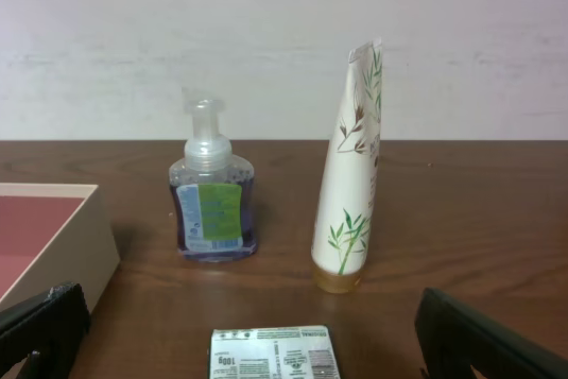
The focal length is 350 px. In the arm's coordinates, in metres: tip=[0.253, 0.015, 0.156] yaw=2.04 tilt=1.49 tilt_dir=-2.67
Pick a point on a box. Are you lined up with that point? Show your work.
Box: at (10, 238)
Where the gripper would land if it went straight down: below the picture
Offset right in the picture ≈ -0.255 m
Offset up in the picture ≈ 0.217 m
Picture right, in the arm's axes = (cos(yaw), sin(yaw)) = (cos(2.04), sin(2.04)) = (-0.452, 0.892)
Picture up, in the arm's axes = (-sin(yaw), cos(yaw)) = (-0.892, -0.452)
Move = offset right × picture right + offset up × picture up = -0.255 × (-0.452, 0.892) + 0.217 × (-0.892, -0.452) = (-0.078, -0.326) m
New position = tip + move = (0.253, 0.015) + (-0.078, -0.326) = (0.175, -0.311) m
Distance to move = √((-0.078)² + (-0.326)²) = 0.335 m
Lined up (within 0.02 m)? 0.335 ≥ 0.02, so no
